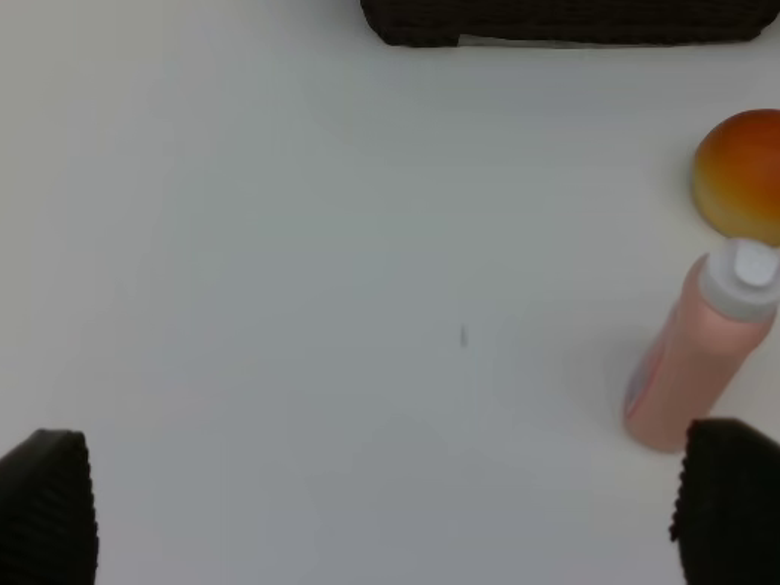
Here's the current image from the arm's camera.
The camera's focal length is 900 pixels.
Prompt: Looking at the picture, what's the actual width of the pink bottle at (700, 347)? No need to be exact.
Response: 3 cm

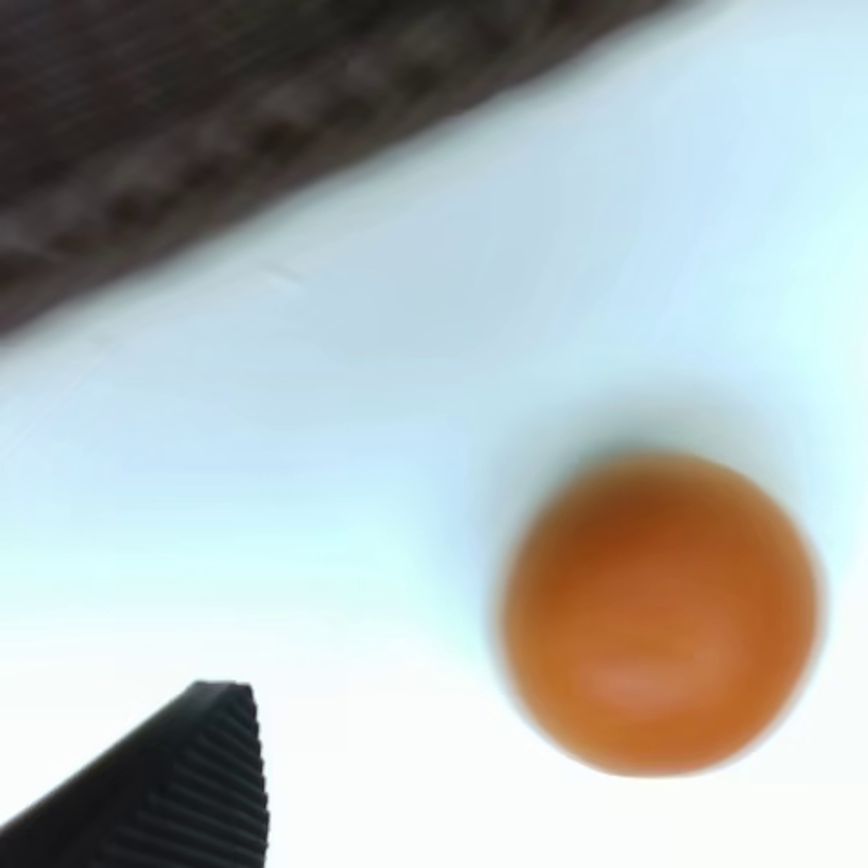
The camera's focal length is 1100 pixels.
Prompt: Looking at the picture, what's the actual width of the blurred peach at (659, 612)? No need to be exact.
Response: 6 cm

